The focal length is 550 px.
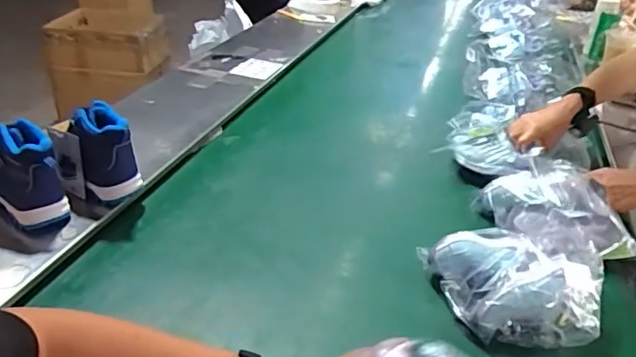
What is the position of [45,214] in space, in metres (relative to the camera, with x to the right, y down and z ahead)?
(-0.389, 0.052, 0.789)

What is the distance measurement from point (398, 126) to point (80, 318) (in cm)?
93.3

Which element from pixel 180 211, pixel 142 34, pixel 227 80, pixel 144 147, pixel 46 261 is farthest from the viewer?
pixel 142 34

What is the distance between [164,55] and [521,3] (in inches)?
59.71

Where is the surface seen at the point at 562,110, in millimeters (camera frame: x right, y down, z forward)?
(471, -132, 1065)

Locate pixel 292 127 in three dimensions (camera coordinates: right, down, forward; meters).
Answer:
(-0.057, -0.115, 1.250)

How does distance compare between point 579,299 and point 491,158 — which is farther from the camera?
point 491,158

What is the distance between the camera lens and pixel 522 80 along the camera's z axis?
1419mm

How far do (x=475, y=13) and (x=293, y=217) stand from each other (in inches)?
63.72

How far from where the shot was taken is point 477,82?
4.780ft

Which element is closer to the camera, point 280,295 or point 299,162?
point 280,295

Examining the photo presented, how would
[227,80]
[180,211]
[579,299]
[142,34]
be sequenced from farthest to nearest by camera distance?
[142,34], [227,80], [180,211], [579,299]

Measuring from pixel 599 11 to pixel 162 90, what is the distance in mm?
1333

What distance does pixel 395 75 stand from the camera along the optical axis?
158.9 cm

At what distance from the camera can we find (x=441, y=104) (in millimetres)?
1346

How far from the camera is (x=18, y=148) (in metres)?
0.76

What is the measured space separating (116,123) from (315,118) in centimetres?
55.1

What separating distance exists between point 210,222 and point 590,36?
1.40m

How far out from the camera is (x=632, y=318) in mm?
739

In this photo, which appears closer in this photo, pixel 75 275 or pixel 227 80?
pixel 75 275

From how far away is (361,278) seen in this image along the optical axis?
0.82 metres

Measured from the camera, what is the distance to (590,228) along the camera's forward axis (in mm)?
837

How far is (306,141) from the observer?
1207 mm
